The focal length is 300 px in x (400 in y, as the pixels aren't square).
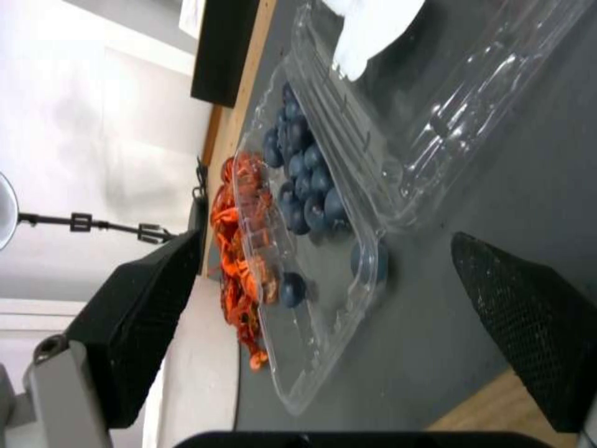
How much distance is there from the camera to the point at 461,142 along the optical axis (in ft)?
0.44

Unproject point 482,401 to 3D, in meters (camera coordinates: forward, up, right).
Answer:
(0.115, -0.049, 0.069)

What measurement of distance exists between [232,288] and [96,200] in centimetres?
64.6

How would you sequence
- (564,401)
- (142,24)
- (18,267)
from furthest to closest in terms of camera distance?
(18,267) > (142,24) > (564,401)

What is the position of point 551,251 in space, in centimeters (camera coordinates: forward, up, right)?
(10.1, -0.6, 8.3)

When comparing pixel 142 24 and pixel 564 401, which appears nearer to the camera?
pixel 564 401

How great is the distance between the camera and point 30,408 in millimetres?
61

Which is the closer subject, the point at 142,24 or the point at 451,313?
the point at 451,313

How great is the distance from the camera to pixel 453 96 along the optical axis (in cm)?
14.0

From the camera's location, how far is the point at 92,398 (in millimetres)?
62

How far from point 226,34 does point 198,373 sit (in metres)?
0.39

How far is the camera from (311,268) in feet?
0.79

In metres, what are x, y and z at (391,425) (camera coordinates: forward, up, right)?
(0.153, -0.075, 0.046)

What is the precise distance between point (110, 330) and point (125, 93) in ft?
2.27

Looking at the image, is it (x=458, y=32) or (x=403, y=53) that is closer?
(x=458, y=32)

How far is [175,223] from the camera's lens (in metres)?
0.90

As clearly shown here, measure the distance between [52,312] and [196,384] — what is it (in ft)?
2.38

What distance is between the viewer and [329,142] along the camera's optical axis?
7.30 inches

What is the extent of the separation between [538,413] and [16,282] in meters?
1.20

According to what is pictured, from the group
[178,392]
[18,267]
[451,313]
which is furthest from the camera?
[18,267]

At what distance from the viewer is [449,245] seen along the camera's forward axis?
135mm

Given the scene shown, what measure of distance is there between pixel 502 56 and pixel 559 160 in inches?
1.60

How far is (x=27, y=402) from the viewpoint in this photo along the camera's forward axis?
62mm
